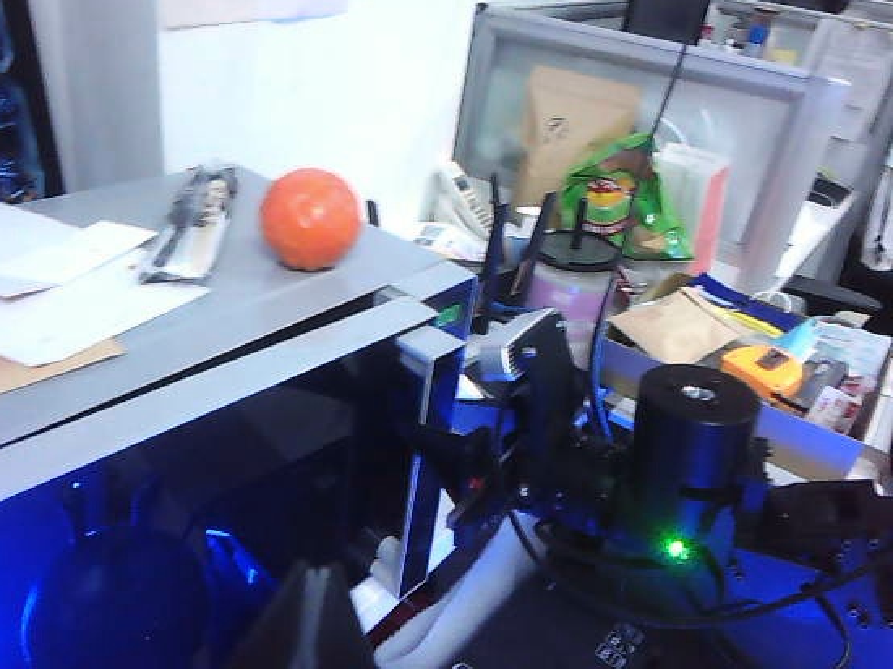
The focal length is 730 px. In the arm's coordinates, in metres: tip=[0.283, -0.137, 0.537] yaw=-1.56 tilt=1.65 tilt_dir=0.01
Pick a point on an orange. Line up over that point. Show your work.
Orange: pixel (313, 217)
Where the gripper would land: below the image
Error right in the image ≈ -0.042 m
Error up in the image ≈ 0.419 m
Image right, in the arm's axes = (cos(yaw), sin(yaw)) = (cos(-1.56), sin(-1.56)) = (0.011, -1.000)
Image up, in the arm's axes = (-sin(yaw), cos(yaw)) = (1.000, 0.011)
Move = error right · image right + error up · image up = -0.042 · (0.011, -1.000) + 0.419 · (1.000, 0.011) = (0.419, 0.047) m
Target = tip + move = (0.283, -0.137) + (0.419, 0.047) = (0.702, -0.090) m
Distance to move = √(0.419² + 0.047²) = 0.422 m
Lined up already (within 0.02 m)? 0.422 ≥ 0.02, so no
